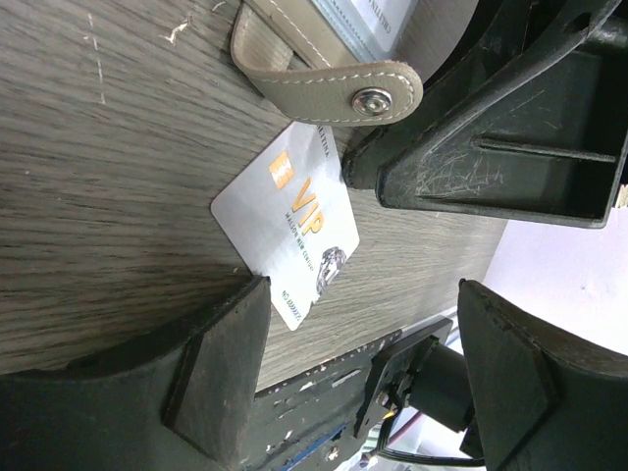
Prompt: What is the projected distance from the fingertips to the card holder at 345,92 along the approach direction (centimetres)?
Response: 0.7 cm

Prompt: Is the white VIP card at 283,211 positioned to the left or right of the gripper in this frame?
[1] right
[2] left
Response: 2

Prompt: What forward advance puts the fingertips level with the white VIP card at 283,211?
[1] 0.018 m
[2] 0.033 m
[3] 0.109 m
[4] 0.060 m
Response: 1

